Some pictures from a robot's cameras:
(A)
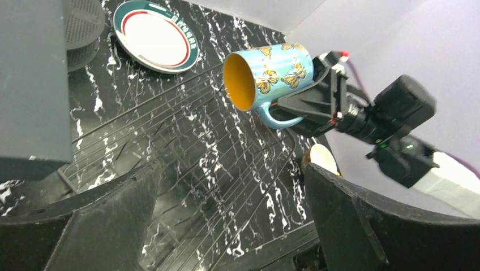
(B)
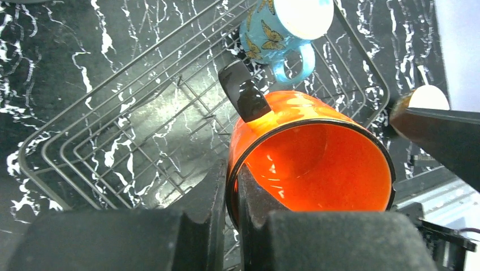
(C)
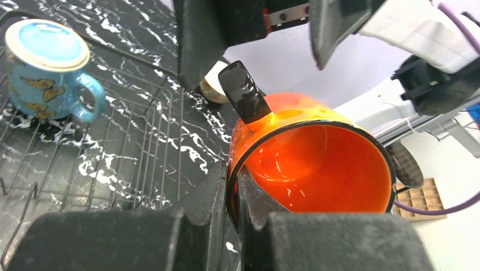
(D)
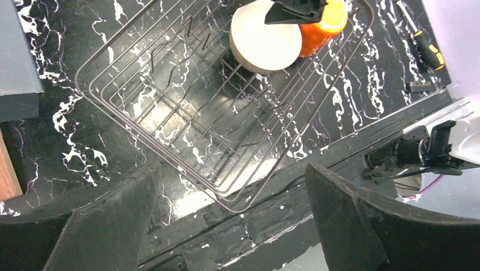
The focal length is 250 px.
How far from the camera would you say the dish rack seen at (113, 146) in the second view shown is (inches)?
The estimated depth of the dish rack seen at (113, 146) in the second view shown from the camera is 13in.
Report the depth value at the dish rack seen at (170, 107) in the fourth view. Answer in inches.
Seen from the camera, the dish rack seen at (170, 107) in the fourth view lies at a depth of 16in.
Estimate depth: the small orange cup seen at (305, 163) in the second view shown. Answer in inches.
The distance from the camera to the small orange cup seen at (305, 163) in the second view shown is 7in.
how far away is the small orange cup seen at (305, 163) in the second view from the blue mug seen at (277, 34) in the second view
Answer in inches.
The segment joining the blue mug seen at (277, 34) in the second view and the small orange cup seen at (305, 163) in the second view has a length of 7in.
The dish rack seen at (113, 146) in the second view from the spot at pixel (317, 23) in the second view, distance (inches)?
Measured point to point, the dish rack seen at (113, 146) in the second view and the spot at pixel (317, 23) in the second view are 12in apart.
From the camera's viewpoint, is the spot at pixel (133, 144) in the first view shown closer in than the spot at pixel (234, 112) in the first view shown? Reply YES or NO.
YES.
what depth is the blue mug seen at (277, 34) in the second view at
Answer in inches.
The blue mug seen at (277, 34) in the second view has a depth from the camera of 12in.
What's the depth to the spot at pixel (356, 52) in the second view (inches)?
The distance from the camera to the spot at pixel (356, 52) in the second view comes out to 19in.
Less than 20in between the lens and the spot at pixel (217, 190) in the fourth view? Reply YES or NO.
YES.
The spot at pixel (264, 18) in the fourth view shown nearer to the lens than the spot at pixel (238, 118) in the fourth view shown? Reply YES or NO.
YES.
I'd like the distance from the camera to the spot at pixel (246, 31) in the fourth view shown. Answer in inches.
The distance between the lens and the spot at pixel (246, 31) in the fourth view shown is 14in.
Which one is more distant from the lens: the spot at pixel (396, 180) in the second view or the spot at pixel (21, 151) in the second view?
Out of the spot at pixel (396, 180) in the second view and the spot at pixel (21, 151) in the second view, the one further from the camera is the spot at pixel (396, 180) in the second view.
